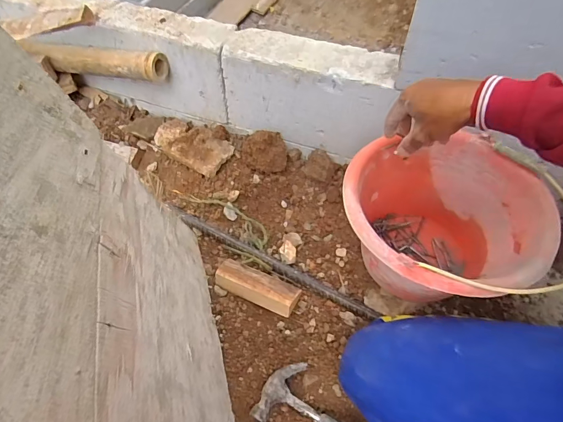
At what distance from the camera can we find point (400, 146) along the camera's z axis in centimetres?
52.6

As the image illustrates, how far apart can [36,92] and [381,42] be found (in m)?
1.290

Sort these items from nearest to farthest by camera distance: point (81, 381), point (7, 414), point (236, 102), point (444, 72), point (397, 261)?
1. point (7, 414)
2. point (81, 381)
3. point (397, 261)
4. point (444, 72)
5. point (236, 102)

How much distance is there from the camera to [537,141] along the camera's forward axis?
412mm

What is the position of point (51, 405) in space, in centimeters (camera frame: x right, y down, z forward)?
(-16.6, 14.0, 25.7)

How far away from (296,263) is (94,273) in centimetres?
43.1

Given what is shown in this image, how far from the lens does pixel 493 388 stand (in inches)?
17.63

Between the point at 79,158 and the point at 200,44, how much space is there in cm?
42.6

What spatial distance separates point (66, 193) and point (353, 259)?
0.537 metres

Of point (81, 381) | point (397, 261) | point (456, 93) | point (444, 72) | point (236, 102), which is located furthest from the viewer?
point (236, 102)

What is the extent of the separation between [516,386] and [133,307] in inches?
17.25

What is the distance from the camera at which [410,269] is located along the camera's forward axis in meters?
0.505

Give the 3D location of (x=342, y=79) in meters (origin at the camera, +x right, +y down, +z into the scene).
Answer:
(0.109, -0.239, 0.684)

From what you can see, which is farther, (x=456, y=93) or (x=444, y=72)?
(x=444, y=72)

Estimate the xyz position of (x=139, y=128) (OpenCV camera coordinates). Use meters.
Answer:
(-0.351, -0.204, 0.899)

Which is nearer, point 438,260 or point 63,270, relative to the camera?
point 63,270

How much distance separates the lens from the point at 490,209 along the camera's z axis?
676 mm

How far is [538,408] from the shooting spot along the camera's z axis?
0.420m

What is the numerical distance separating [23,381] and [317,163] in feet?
2.190

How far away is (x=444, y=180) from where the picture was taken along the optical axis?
69.8 centimetres

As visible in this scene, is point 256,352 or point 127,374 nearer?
point 127,374

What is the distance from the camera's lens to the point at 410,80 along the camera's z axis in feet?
2.081

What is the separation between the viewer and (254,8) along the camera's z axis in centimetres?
148.6
